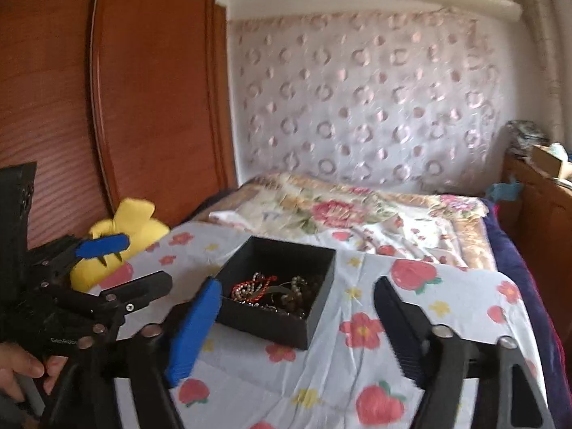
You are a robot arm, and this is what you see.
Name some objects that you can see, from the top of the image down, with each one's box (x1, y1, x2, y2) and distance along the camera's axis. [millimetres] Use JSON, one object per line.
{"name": "patterned curtain", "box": [229, 10, 507, 193], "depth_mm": 1690}
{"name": "floral blanket", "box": [195, 173, 496, 271], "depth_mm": 949}
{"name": "black box", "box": [215, 237, 336, 350], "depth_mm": 349}
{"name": "beaded bracelet", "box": [231, 273, 277, 302], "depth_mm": 331}

